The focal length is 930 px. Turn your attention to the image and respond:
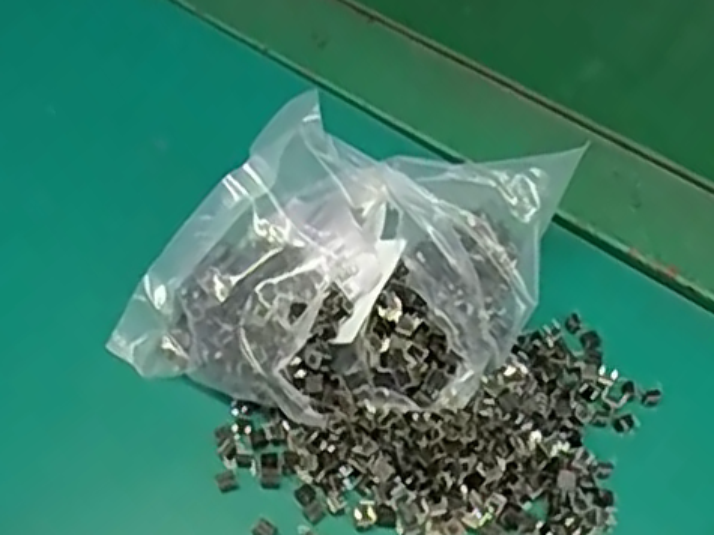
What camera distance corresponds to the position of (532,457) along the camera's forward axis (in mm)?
313

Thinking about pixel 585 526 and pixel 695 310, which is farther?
pixel 695 310

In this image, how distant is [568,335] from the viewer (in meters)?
0.354

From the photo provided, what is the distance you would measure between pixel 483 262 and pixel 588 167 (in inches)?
3.32

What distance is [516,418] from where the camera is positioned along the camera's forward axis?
323 millimetres

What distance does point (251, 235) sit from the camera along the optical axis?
325 mm

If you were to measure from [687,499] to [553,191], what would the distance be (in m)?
0.119

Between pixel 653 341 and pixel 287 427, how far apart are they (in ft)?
0.468

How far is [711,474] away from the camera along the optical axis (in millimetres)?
328

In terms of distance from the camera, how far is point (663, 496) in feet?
1.056

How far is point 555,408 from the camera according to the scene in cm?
33.3

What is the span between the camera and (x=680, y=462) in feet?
1.081

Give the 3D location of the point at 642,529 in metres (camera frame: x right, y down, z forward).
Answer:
(0.096, 0.088, 0.314)

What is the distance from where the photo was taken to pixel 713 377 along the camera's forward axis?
0.349m

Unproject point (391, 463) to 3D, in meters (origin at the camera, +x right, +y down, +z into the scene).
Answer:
(0.012, 0.067, 0.318)

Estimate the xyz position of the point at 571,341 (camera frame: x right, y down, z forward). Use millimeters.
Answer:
(81, 28, 353)

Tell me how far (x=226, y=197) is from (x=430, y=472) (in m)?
0.119

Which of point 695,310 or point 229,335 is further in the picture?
point 695,310

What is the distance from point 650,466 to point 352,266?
12.7 cm

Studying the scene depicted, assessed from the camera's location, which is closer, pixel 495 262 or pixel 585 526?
pixel 585 526

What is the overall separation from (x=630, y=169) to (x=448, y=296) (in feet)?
0.398
